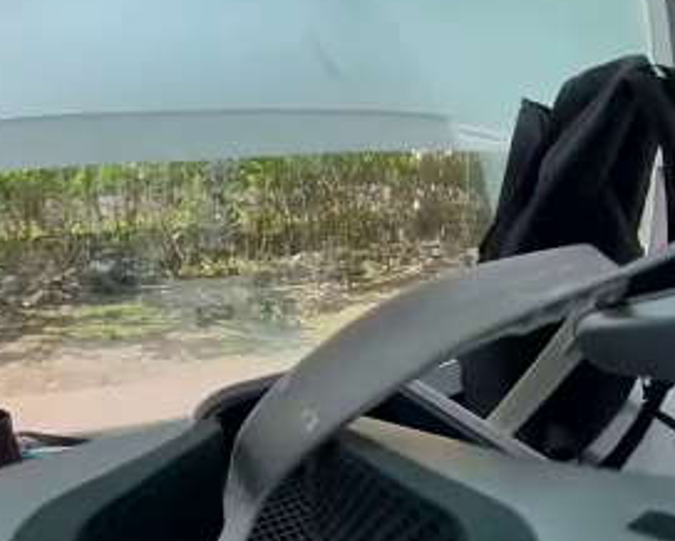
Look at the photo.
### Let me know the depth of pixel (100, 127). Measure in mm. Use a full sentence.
Along the camera's viewing axis, pixel (100, 127) is 281 mm out.

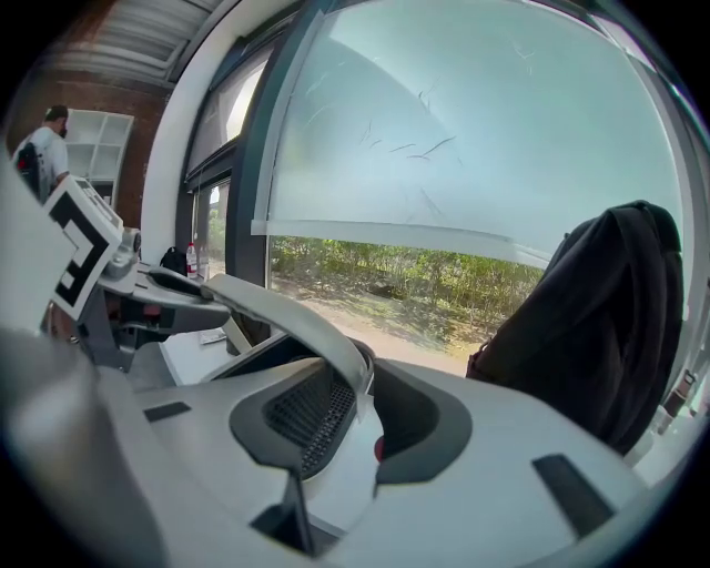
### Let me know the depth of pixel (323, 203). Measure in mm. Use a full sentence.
Along the camera's viewing axis, pixel (323, 203) is 417 mm out.

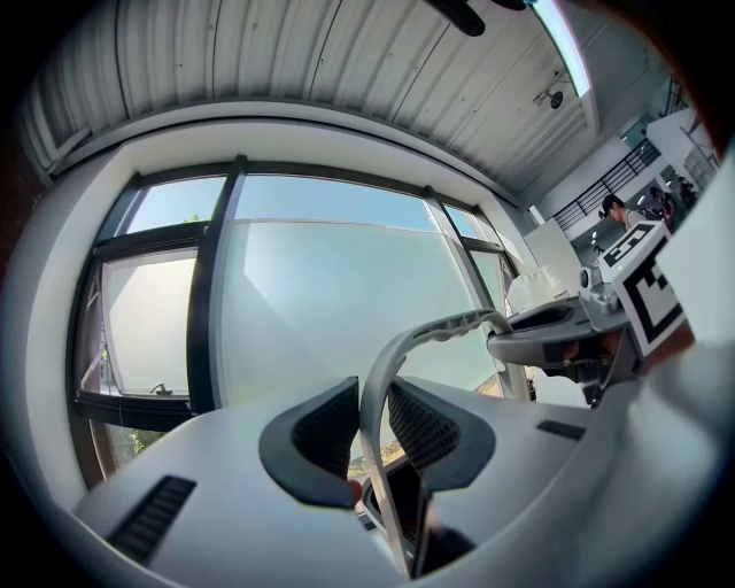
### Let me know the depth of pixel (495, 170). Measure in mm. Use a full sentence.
Along the camera's viewing axis, pixel (495, 170) is 1763 mm out.

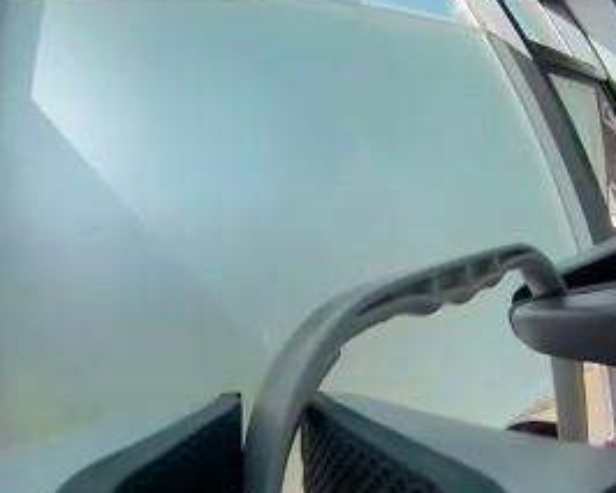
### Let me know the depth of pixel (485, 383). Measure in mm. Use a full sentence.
Along the camera's viewing axis, pixel (485, 383) is 765 mm out.

